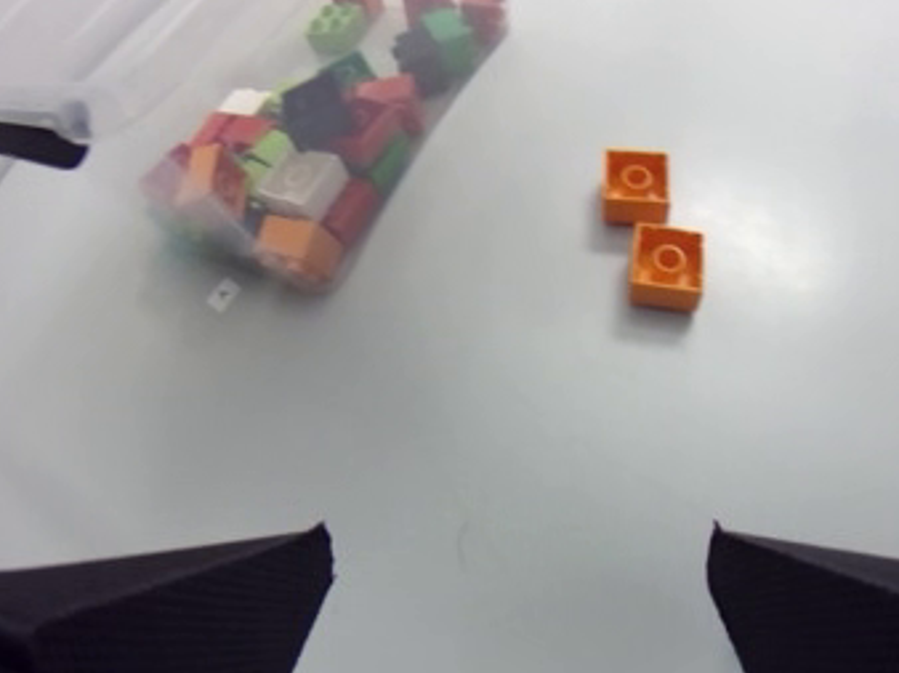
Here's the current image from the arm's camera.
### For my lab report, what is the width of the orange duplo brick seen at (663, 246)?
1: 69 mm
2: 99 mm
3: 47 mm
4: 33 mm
4

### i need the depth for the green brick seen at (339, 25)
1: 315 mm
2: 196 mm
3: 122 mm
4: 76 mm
2

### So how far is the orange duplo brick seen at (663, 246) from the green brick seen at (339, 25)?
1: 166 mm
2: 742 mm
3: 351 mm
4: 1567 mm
1

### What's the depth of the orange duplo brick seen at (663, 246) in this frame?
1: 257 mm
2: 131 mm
1

